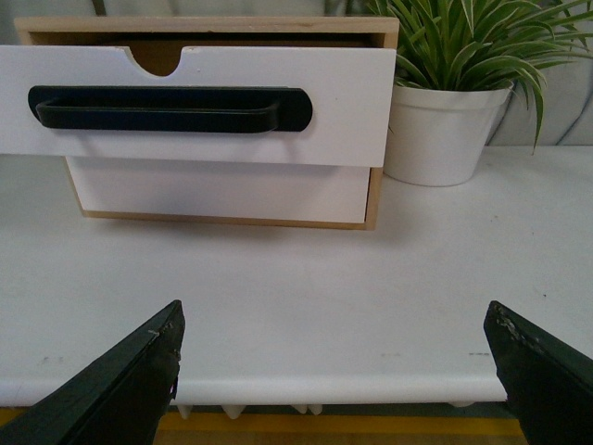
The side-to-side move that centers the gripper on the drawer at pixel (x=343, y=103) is 2.3 cm right.
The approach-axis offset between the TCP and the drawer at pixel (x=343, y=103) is 18.4 cm.
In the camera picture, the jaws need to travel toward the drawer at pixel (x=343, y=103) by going up.
